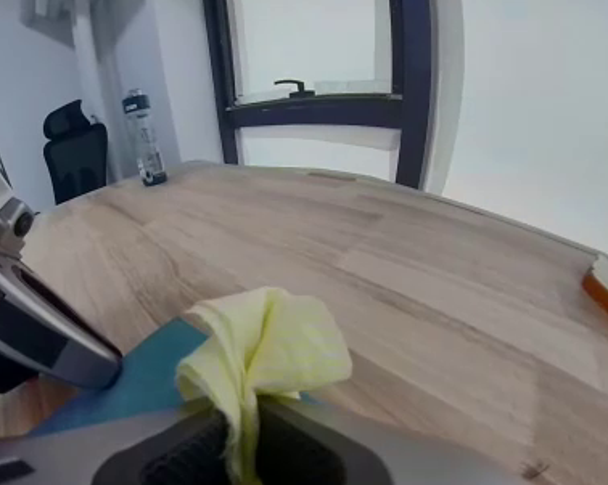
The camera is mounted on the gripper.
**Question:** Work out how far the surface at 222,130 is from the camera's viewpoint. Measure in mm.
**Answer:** around 1195 mm

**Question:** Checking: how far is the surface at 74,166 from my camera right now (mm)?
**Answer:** around 1001 mm

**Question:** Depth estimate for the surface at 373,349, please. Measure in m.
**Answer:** around 0.150 m

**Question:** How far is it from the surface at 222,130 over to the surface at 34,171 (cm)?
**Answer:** around 138.7 cm

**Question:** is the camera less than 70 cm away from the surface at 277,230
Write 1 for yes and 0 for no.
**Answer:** 1

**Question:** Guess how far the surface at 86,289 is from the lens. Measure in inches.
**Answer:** around 7.4 in

